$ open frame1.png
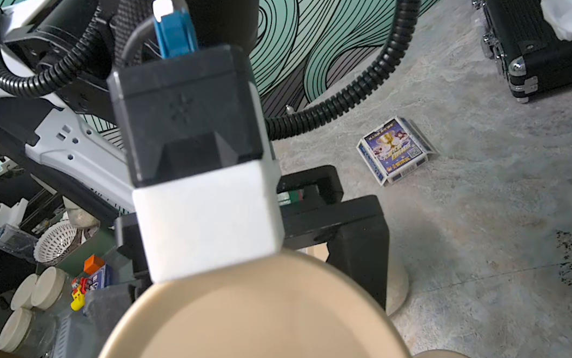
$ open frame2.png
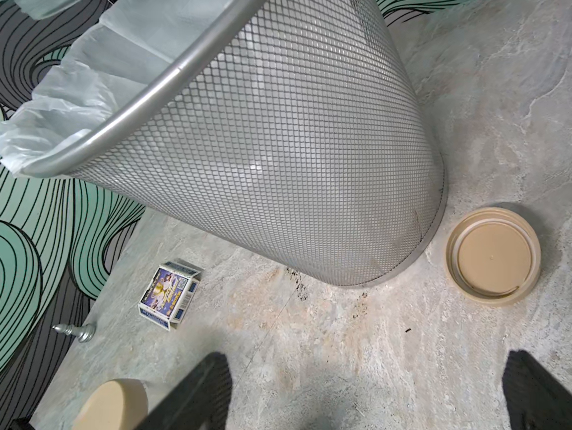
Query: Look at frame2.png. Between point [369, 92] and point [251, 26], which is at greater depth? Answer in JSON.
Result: {"result": "point [369, 92]"}
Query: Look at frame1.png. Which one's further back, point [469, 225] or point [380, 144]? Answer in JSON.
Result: {"result": "point [380, 144]"}
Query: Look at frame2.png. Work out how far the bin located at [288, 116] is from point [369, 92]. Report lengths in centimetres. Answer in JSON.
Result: {"result_cm": 5.9}
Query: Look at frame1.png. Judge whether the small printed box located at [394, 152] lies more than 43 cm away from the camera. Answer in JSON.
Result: {"result": true}
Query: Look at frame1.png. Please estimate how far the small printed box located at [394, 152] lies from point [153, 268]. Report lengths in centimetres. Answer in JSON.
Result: {"result_cm": 52.1}
